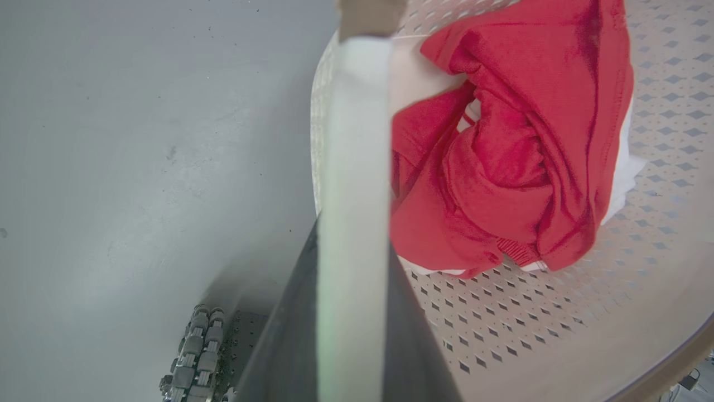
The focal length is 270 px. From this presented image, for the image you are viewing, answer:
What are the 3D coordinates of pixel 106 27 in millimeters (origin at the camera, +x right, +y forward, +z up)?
(-317, 330, 210)

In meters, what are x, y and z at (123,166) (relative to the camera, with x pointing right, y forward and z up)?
(-0.312, 0.359, 0.035)

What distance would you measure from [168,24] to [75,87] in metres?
0.14

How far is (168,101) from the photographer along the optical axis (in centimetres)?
36.4

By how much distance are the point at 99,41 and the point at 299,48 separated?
0.833 feet

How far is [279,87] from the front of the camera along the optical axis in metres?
0.39

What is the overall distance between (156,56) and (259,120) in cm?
15.4

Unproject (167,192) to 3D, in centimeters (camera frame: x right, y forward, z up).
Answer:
(-26.2, 37.8, -0.1)

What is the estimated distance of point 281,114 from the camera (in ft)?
1.29

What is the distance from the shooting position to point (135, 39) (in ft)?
1.12

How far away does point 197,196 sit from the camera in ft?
1.26

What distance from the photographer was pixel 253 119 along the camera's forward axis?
1.274 feet

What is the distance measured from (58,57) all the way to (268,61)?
260 mm

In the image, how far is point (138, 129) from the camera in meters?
0.36

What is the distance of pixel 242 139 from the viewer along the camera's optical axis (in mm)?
389

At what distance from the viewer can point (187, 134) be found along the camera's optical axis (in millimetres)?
375

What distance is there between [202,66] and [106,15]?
12.8 centimetres

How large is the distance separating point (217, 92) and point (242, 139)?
71 mm
